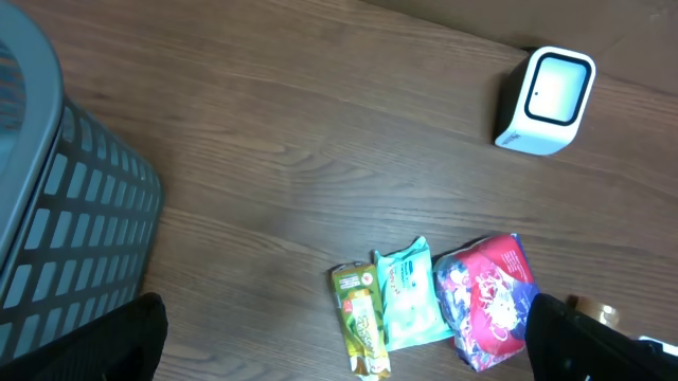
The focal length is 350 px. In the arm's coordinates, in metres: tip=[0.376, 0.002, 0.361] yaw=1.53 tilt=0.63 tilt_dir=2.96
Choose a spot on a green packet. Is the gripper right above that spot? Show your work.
Green packet: at (354, 275)
Going straight down, the gripper lands at: (309, 264)
Error right in the image ≈ 0.054 m
Error up in the image ≈ -0.012 m
Image right, in the arm's axes = (cos(yaw), sin(yaw)) = (cos(1.53), sin(1.53)) = (0.041, 0.999)
Image up, in the arm's axes = (-sin(yaw), cos(yaw)) = (-0.999, 0.041)
Move = error right × image right + error up × image up = 0.054 × (0.041, 0.999) + (-0.012) × (-0.999, 0.041) = (0.014, 0.053) m
Target = tip + move = (0.376, 0.002) + (0.014, 0.053) = (0.390, 0.055) m
Distance to move = √(0.014² + 0.053²) = 0.055 m
Lined up (within 0.02 m)? 0.055 ≥ 0.02, so no
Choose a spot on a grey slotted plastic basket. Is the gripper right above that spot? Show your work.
Grey slotted plastic basket: at (81, 200)
Going straight down, the gripper lands at: (309, 264)
Error right in the image ≈ -0.175 m
Error up in the image ≈ 0.051 m
Image right, in the arm's axes = (cos(yaw), sin(yaw)) = (cos(1.53), sin(1.53)) = (0.041, 0.999)
Image up, in the arm's axes = (-sin(yaw), cos(yaw)) = (-0.999, 0.041)
Move = error right × image right + error up × image up = -0.175 × (0.041, 0.999) + 0.051 × (-0.999, 0.041) = (-0.058, -0.173) m
Target = tip + move = (0.376, 0.002) + (-0.058, -0.173) = (0.318, -0.171) m
Distance to move = √((-0.058)² + (-0.173)²) = 0.182 m
Lined up (within 0.02 m)? 0.182 ≥ 0.02, so no
